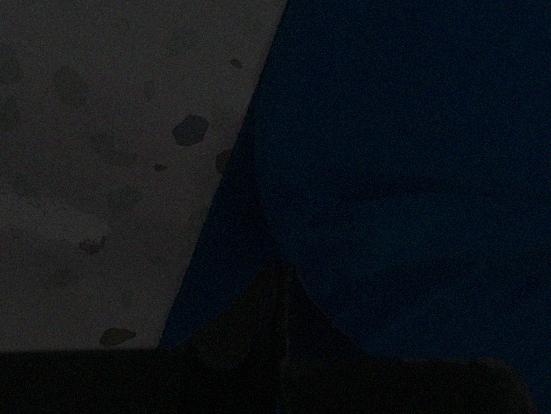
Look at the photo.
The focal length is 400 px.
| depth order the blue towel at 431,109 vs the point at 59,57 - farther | the blue towel at 431,109 |
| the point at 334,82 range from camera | 18.0cm |
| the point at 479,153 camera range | 20.0cm |
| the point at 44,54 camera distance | 16.0cm |
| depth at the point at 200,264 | 18.7cm |
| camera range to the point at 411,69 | 18.5cm |
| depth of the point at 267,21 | 17.4cm |
